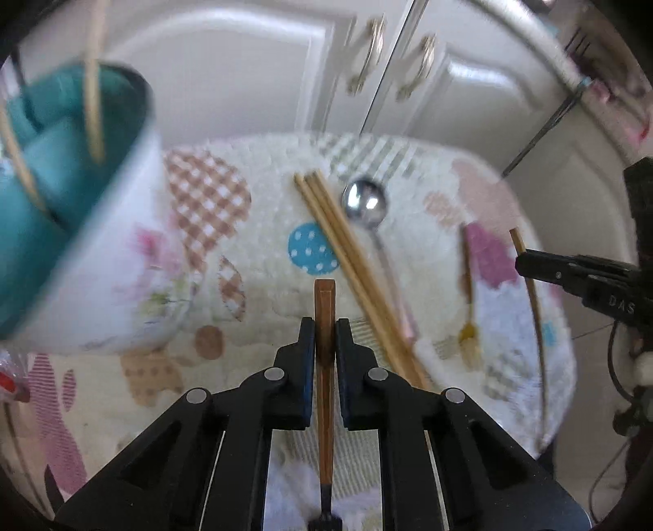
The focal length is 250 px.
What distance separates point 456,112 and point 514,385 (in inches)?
15.17

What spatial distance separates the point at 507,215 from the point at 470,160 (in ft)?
0.305

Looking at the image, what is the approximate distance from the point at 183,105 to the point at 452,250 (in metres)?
0.318

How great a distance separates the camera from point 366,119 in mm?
306

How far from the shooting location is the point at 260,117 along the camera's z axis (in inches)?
10.17

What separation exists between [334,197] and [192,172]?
0.408 feet

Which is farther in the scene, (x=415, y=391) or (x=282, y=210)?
(x=282, y=210)

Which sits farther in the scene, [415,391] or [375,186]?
[375,186]

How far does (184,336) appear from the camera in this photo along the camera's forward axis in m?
0.136

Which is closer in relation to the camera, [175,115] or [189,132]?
[175,115]

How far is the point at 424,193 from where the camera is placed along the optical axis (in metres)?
0.230

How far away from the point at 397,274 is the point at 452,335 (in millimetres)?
67

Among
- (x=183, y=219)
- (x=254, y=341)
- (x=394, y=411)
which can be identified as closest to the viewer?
(x=394, y=411)

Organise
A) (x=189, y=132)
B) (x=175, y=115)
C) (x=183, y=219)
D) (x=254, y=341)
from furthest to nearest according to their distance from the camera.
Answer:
1. (x=189, y=132)
2. (x=175, y=115)
3. (x=183, y=219)
4. (x=254, y=341)

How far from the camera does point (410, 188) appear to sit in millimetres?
227

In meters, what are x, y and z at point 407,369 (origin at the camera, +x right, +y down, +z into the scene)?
(0.057, 0.069, 0.153)

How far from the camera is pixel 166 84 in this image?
0.563ft

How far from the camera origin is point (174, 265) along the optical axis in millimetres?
102

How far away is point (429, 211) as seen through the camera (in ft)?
0.724

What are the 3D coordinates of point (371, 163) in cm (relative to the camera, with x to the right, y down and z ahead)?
(4.7, -10.0, 22.8)

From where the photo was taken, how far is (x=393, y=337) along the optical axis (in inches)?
6.35

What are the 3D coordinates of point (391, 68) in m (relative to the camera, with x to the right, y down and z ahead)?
(0.084, -0.241, 0.227)

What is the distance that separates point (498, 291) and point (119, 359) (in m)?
0.318
